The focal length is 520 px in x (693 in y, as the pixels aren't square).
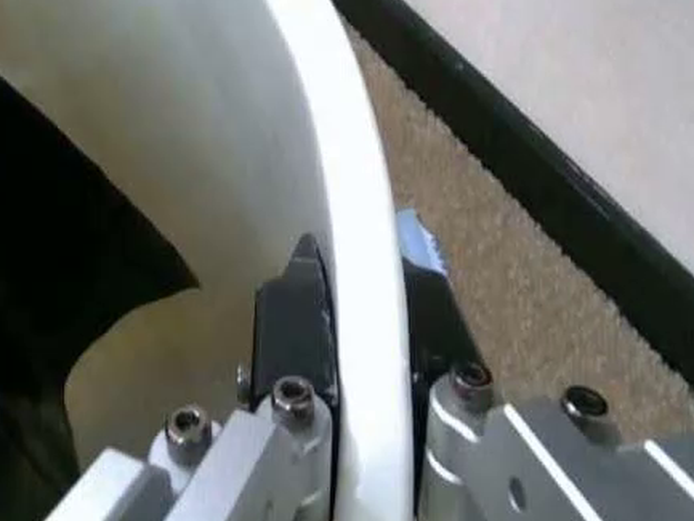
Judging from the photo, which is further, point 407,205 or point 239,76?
point 407,205

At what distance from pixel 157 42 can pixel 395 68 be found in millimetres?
308

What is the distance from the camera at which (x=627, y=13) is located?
27.5 centimetres

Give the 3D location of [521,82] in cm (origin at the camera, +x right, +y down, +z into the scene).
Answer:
(11.0, -8.6, 35.1)

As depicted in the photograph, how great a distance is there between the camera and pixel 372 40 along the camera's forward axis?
447mm

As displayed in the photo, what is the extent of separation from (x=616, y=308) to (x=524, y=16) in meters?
0.16

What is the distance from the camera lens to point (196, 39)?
14.5 cm

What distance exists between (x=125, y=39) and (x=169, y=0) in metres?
0.03

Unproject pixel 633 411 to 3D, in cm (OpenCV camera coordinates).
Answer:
(17.5, 7.0, 34.3)

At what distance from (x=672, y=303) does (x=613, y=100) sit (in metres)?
0.10

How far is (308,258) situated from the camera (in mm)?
115

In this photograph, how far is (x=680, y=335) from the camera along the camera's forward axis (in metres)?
0.34

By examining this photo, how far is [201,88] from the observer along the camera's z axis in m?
0.15

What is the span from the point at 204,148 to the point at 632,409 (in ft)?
0.98

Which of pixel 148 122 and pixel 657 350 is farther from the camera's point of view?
pixel 657 350

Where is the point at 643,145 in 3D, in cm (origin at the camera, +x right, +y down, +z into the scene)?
(16.0, -4.7, 30.5)

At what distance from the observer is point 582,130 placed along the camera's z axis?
33.2 centimetres

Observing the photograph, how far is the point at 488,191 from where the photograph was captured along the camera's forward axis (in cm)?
40.2

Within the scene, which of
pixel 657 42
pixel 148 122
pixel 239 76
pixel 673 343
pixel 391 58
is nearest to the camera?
pixel 239 76

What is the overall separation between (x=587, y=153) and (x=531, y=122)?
0.04 m

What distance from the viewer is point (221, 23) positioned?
13.5cm

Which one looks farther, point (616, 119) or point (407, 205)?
point (407, 205)

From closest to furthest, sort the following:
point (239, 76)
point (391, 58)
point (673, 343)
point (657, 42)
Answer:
point (239, 76) < point (657, 42) < point (673, 343) < point (391, 58)
